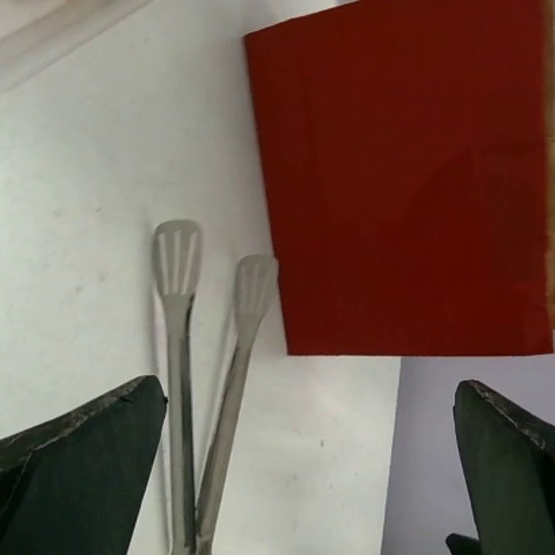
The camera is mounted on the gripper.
lateral move to align with the bag near (x=406, y=111): Right 7 cm.
gripper advance to level with the bag near (x=406, y=111): 34 cm.
